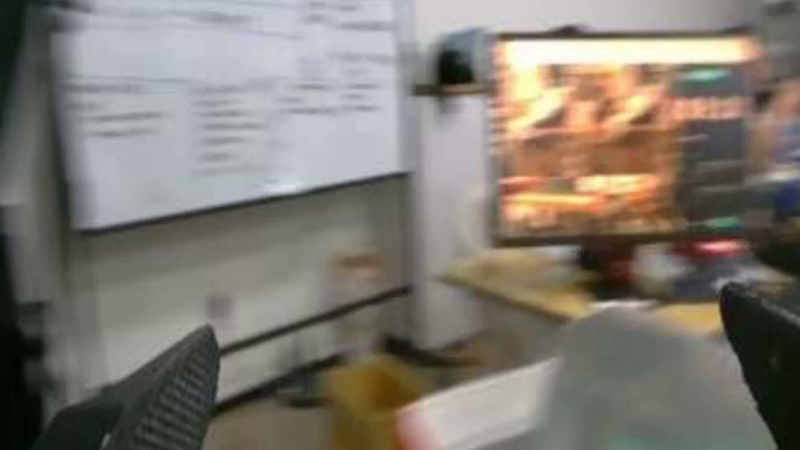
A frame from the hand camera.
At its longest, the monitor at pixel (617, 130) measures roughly 0.55 m.
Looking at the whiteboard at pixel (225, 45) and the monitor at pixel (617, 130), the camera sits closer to the monitor.
